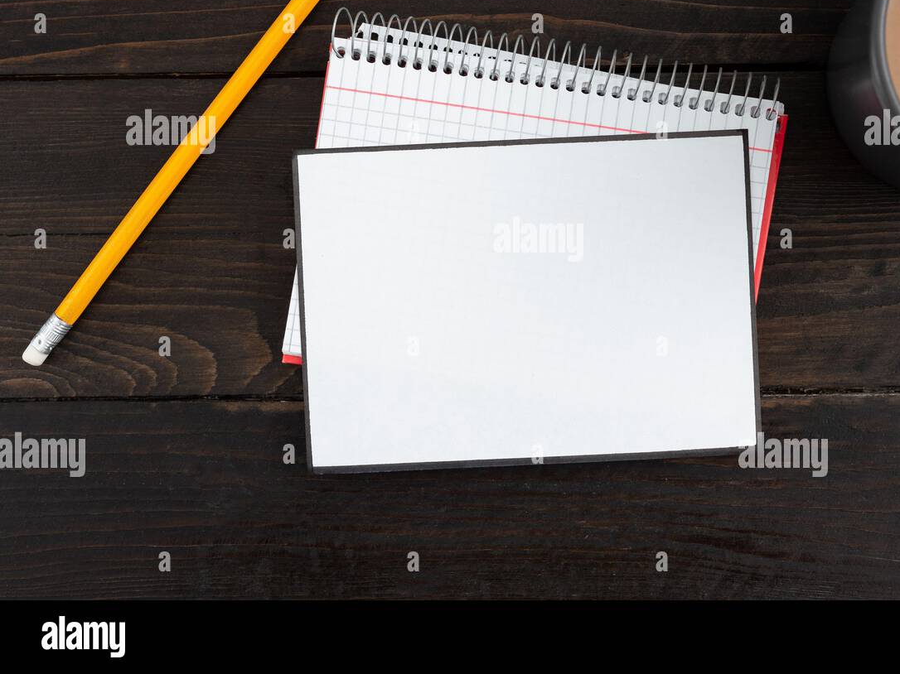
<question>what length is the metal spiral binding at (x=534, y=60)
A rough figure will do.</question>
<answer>Approx. 0.15 m</answer>
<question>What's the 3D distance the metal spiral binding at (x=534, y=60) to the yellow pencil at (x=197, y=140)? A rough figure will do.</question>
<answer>Approx. 0.11 m</answer>
